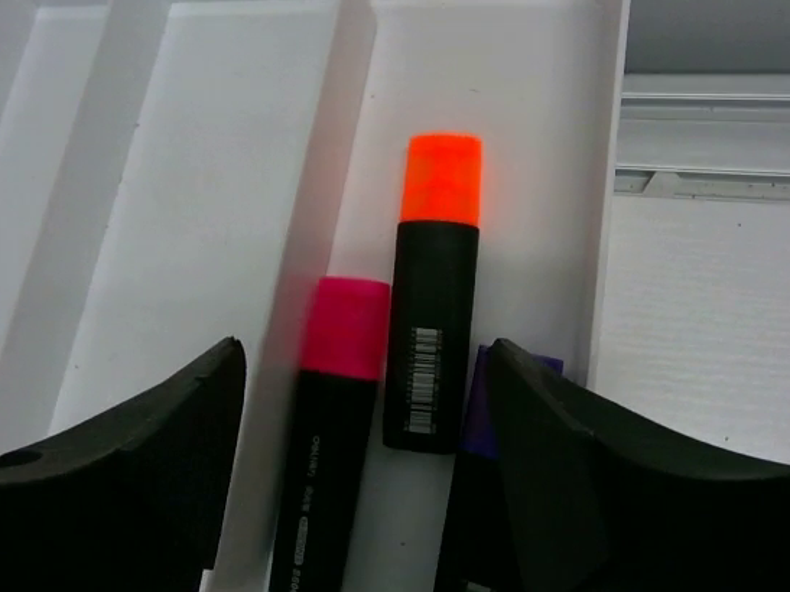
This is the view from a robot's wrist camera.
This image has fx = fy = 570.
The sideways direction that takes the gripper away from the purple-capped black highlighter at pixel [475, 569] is left.
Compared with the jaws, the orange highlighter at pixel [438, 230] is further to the right in the image.
